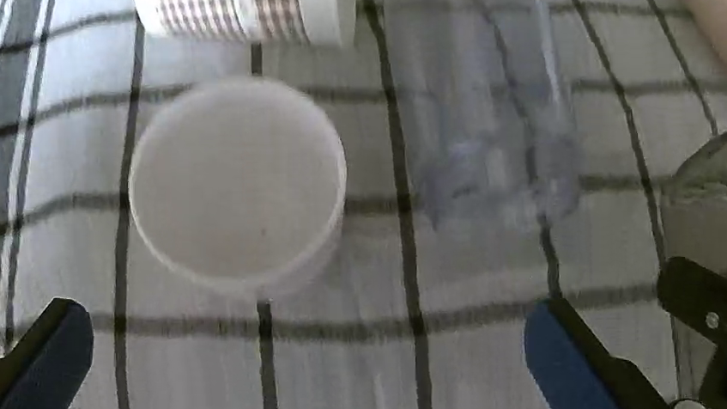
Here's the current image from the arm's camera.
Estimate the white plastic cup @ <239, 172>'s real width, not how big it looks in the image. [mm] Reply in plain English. Just about 69 mm.
